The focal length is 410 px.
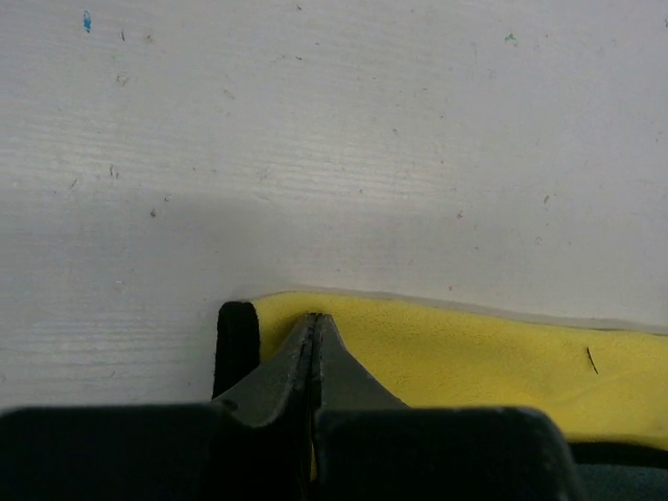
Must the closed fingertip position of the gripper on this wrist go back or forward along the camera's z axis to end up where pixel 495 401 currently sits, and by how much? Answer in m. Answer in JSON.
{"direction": "forward", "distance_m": 0.027}

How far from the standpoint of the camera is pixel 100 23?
13.0cm

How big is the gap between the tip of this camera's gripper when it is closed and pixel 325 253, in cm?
2.6

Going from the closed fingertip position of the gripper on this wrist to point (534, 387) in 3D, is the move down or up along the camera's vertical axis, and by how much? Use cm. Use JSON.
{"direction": "down", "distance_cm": 3.5}

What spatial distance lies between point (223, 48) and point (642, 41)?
0.618 feet

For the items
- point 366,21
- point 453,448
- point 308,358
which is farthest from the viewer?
point 366,21

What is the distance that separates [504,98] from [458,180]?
4.1 centimetres

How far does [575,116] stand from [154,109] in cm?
17.5

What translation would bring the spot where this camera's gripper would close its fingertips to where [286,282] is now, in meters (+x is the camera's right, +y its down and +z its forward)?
(-0.012, -0.014, 0.005)

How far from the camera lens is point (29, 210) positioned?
0.130m

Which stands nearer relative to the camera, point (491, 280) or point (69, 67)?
point (69, 67)

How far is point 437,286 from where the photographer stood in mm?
170

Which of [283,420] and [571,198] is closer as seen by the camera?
[283,420]

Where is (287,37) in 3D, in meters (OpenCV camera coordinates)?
(-0.019, -0.078, 0.146)

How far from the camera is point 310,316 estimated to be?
0.474ft

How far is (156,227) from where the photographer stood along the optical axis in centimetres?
14.0

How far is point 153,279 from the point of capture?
0.141m

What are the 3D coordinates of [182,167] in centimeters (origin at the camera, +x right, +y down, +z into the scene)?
(-5.5, -3.0, 14.1)

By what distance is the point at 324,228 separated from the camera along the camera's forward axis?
0.156 meters

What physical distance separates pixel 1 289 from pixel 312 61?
0.427 ft

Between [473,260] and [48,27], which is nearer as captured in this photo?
[48,27]

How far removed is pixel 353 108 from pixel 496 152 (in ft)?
0.213

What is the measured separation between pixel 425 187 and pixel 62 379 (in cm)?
14.9

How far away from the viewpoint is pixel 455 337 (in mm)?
164

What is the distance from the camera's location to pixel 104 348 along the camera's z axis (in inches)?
5.48

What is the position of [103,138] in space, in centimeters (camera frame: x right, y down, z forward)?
(-7.8, -3.8, 13.3)

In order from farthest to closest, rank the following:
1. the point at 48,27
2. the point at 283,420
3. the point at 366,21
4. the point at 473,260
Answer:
the point at 473,260 > the point at 366,21 > the point at 48,27 > the point at 283,420
